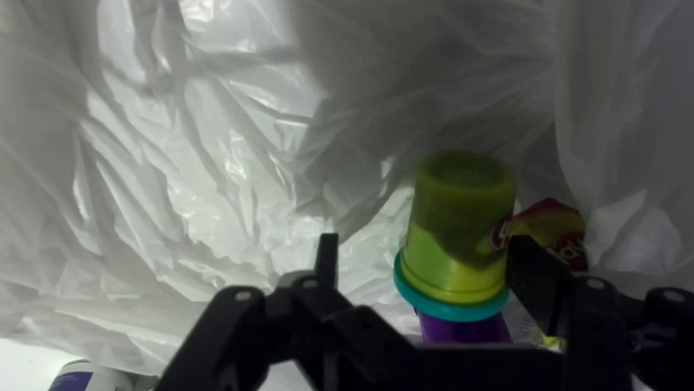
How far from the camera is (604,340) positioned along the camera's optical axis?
88 mm

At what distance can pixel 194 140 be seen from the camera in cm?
15.9

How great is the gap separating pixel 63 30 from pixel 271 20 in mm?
68

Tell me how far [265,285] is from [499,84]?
141 mm

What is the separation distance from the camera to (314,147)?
16.2 centimetres

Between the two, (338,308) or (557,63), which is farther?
(557,63)

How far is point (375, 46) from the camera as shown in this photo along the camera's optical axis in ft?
0.458

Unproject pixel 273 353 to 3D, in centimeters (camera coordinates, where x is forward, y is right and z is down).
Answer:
(11.5, -2.1, 4.5)

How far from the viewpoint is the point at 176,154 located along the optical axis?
0.532ft

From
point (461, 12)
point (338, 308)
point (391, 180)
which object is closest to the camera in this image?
point (338, 308)

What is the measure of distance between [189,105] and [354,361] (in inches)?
4.38

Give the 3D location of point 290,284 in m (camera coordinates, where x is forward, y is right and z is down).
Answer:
(0.122, -0.017, 0.027)

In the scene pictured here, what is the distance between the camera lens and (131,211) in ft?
0.566

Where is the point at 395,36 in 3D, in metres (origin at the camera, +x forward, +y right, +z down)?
(0.138, 0.016, -0.054)

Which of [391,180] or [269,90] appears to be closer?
[269,90]

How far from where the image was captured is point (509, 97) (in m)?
0.153

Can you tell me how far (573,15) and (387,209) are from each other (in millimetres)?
100

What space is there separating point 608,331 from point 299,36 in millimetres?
122

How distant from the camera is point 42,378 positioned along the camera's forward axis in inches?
10.50

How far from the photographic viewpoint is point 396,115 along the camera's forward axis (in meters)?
0.155

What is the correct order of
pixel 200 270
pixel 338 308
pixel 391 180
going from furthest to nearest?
pixel 200 270
pixel 391 180
pixel 338 308

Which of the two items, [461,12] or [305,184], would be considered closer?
[461,12]

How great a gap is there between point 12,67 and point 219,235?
98 millimetres
